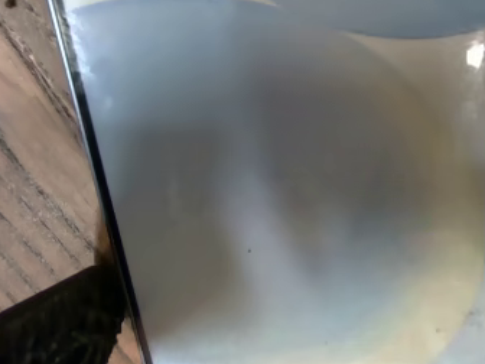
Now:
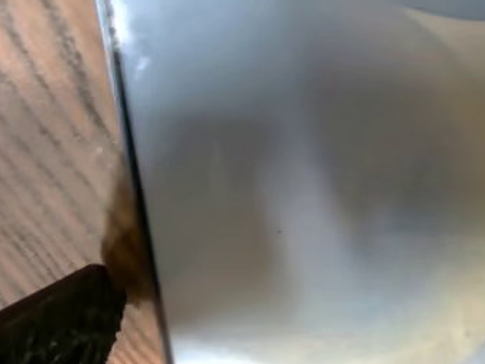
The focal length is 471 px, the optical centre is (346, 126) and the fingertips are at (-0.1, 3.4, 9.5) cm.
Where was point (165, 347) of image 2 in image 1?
[146, 362]
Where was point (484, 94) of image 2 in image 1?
[425, 104]
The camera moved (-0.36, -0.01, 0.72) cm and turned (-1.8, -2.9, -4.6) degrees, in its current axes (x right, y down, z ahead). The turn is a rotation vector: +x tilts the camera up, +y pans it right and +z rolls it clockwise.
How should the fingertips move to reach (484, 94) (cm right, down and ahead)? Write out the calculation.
In image 1: (425, 104)
Lens distortion: small
Without the rotation = (425, 104) rotated by (1.8, 2.9, 4.6) degrees = (452, 96)
Disparity in x = 452 - 484 = -32 px
Pixels from centre = 452 - 346 = 106 px
Depth = (focal length × move right - pixels from centre × move ahead) / disparity = (471 × (-0.36) - 106 × 0.72) / (-32) = (-169.56 - 76.32) / (-32) = -245.88 / (-32) = 7.7 cm
Right of the camera = (x - centre x) × depth / focal length = (484 - 346) × 7.7 / 471 = 2.3 cm
Down from the camera = (y - centre y) × depth / focal length = (94 - 126) × 7.7 / 471 = -0.5 cm
Offset = (right, down, depth) - fingertips = (2.3, -0.5, 7.7) - (-0.1, 3.4, 9.5) = (2.4, -3.9, -1.8) cm
Would the fingertips close on that exact spot? no
